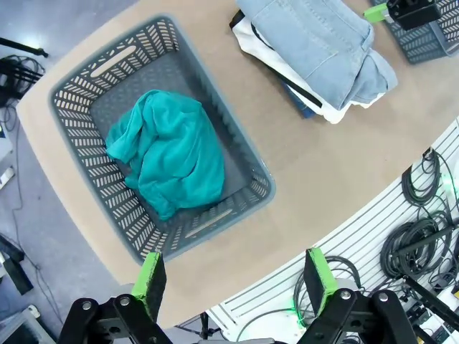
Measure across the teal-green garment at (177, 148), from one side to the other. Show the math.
Physical size ≈ 15.4 cm
Edge pixels: (131, 173), (214, 129)
Size in the image = √((214 - 131)² + (173 - 129)²) = 94 px
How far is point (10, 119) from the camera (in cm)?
122.5
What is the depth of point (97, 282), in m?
1.363
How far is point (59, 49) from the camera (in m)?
1.204
